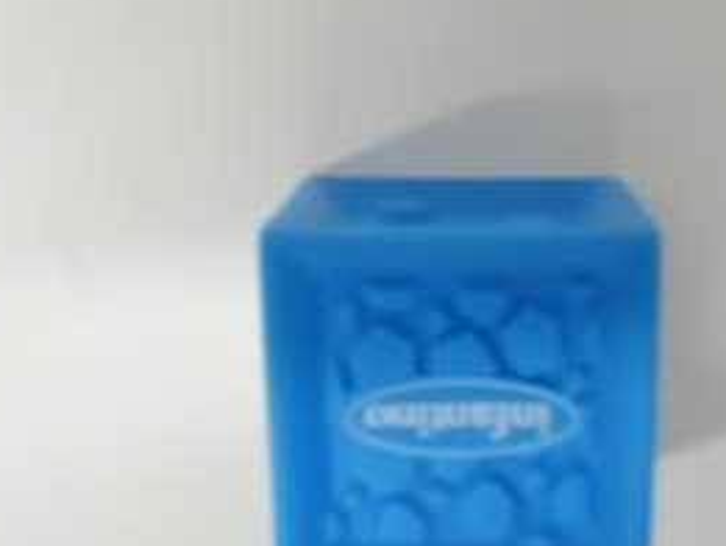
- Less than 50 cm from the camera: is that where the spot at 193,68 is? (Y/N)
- Y.
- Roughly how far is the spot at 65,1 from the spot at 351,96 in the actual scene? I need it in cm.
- approx 4.8 cm
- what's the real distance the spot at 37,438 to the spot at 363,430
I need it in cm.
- I'd say 8.2 cm.
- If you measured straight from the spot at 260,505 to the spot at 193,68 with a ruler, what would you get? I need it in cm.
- roughly 7.6 cm
